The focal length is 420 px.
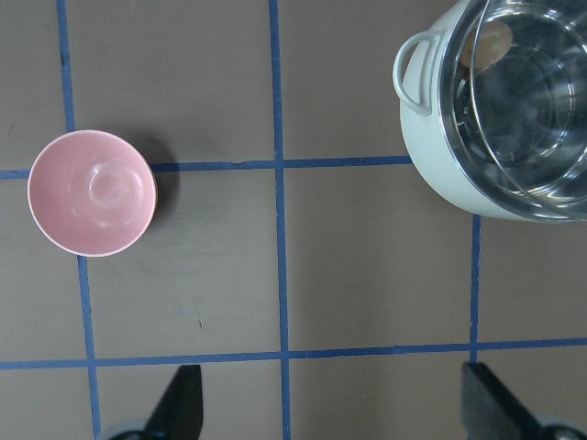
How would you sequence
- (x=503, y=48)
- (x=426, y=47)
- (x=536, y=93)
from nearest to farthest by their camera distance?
1. (x=426, y=47)
2. (x=503, y=48)
3. (x=536, y=93)

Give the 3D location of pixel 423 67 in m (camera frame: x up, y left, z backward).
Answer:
(0.147, -0.122, -0.410)

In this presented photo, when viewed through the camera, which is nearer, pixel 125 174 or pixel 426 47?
pixel 426 47

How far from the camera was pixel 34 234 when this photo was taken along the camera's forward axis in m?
0.507

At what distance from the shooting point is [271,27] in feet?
1.598

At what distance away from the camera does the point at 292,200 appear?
1.675 ft

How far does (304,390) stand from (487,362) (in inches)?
9.32

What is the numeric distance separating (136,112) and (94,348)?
294 millimetres

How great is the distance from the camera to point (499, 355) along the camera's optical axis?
540mm

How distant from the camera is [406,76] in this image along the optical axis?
0.451 meters

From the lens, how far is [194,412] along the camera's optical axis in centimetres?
13.6

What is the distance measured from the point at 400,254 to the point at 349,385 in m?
0.180

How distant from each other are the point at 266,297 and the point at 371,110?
259 millimetres

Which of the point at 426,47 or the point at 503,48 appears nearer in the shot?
the point at 426,47

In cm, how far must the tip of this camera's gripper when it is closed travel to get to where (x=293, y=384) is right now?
40.7

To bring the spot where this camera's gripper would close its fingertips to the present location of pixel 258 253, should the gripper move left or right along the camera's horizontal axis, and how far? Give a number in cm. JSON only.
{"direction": "left", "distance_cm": 6.0}

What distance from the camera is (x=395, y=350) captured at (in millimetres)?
536

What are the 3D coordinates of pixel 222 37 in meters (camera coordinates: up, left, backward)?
(0.209, 0.086, -0.487)

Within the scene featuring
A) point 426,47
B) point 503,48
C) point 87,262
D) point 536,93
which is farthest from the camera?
point 87,262

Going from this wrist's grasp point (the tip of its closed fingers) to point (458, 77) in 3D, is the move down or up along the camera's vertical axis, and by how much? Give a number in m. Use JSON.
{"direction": "up", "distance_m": 0.191}

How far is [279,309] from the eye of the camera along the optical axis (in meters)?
0.526

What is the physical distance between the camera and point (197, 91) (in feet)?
1.618

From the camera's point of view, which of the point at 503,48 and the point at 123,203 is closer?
the point at 503,48

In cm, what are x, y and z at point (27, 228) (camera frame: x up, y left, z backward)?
(-1.1, 32.4, -50.6)

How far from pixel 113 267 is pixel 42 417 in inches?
8.60

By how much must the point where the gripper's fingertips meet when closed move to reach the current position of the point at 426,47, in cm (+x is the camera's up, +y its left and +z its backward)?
(22.4, -11.3, -24.8)

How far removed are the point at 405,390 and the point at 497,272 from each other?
0.621 ft
